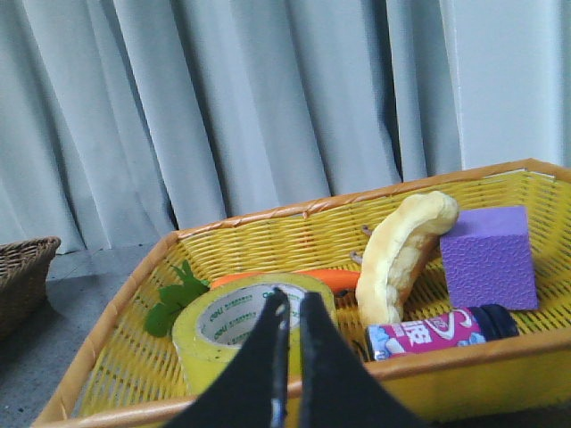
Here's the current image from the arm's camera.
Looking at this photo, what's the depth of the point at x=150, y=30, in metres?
0.581m

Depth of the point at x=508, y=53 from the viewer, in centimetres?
57.7cm

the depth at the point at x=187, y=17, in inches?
23.9in

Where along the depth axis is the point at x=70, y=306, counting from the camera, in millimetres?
505mm

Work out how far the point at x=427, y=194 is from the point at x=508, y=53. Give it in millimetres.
359mm

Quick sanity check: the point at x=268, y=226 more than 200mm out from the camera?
Yes

